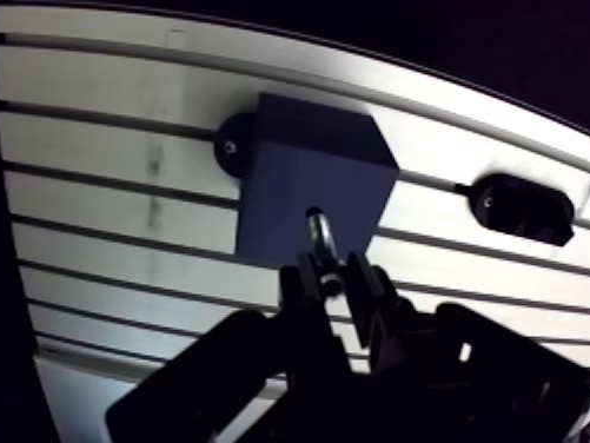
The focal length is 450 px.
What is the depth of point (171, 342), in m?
0.420
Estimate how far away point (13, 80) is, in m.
0.268
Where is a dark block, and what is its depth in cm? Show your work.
Pixel: (323, 166)
Endpoints: (245, 174), (385, 202)
Span in pixels = √((385 - 245)² + (202 - 174)²) = 143 px
Physical span ≈ 7.6 cm
Distance = focal length · physical span / span in pixels = 450 · 7.6 / 143 = 23.9 cm
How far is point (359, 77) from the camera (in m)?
0.263
